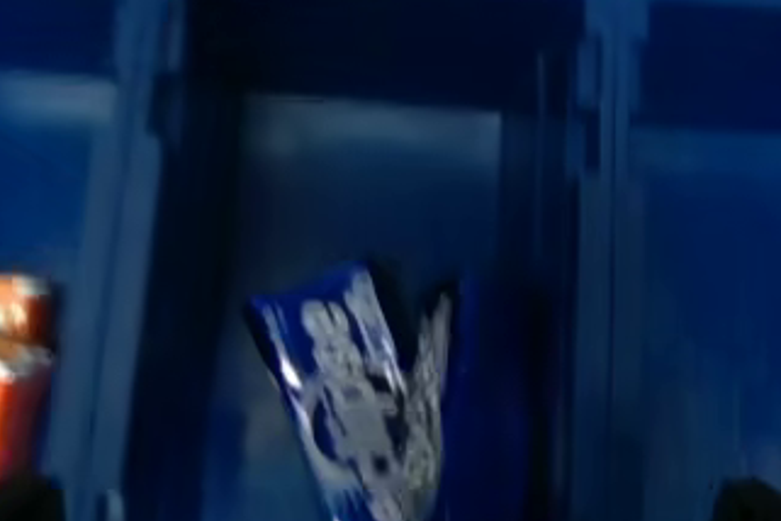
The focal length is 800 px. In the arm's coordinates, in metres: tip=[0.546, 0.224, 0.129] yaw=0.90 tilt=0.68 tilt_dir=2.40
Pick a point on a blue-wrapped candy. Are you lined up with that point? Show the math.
Blue-wrapped candy: at (361, 407)
Where the gripper would land if lowered vertically: (378, 426)
Error right in the picture ≈ -0.005 m
Error up in the picture ≈ 0.005 m
Picture right, in the arm's axes = (cos(yaw), sin(yaw)) = (cos(0.90), sin(0.90)) = (0.622, 0.783)
Picture up, in the arm's axes = (-sin(yaw), cos(yaw)) = (-0.783, 0.622)
Move = error right × picture right + error up × picture up = -0.005 × (0.622, 0.783) + 0.005 × (-0.783, 0.622) = (-0.007, -0.001) m
Goal = tip + move = (0.546, 0.224) + (-0.007, -0.001) = (0.539, 0.223) m
Length of the move = √((-0.007)² + (-0.001)²) = 0.007 m
Lined up (within 0.02 m)? 0.007 < 0.02, so yes
